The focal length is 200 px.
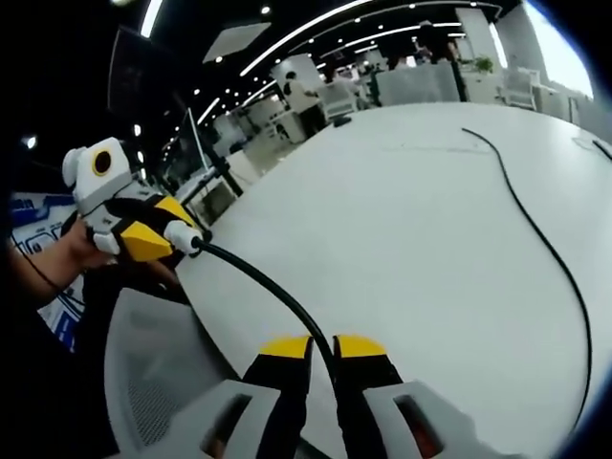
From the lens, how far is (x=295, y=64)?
4054mm

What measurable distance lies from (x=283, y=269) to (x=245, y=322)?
0.11 m

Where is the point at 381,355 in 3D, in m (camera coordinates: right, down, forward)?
(0.029, 0.052, 0.074)

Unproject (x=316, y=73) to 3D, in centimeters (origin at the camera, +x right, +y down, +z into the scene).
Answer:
(2.7, -458.8, 428.0)

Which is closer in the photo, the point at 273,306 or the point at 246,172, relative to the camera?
the point at 273,306

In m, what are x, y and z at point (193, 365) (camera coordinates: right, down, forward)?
(-0.185, 0.196, 0.221)

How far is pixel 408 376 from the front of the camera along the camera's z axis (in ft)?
0.46

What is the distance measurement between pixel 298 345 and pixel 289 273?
9.02 inches

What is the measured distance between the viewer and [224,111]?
4579 mm

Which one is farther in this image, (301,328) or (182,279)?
(182,279)

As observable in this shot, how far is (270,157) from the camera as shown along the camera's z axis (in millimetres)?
4278

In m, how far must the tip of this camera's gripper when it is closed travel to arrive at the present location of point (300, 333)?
0.12

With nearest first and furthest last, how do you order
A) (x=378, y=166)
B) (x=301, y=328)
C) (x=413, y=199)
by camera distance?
(x=301, y=328) → (x=413, y=199) → (x=378, y=166)

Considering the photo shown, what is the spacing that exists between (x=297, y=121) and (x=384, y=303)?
4100 millimetres

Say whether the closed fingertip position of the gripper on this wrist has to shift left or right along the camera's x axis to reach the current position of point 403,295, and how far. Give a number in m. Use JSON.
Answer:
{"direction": "right", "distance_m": 0.095}

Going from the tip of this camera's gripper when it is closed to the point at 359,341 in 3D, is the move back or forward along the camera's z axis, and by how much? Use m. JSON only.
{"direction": "back", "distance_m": 0.035}

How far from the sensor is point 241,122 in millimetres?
4816

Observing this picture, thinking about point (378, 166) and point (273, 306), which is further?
point (378, 166)

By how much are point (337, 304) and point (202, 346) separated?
247 millimetres

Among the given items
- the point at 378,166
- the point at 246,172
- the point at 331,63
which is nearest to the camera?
the point at 378,166

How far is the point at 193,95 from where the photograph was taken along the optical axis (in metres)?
3.41

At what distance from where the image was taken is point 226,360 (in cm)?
24.8

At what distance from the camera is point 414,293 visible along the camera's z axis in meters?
0.20

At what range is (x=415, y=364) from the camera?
0.482 feet

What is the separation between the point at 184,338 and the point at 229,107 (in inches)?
247.08

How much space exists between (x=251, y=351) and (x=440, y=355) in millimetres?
228

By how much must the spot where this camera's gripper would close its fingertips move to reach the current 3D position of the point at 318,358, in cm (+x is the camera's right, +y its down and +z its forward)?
(0.0, 7.2, 7.0)
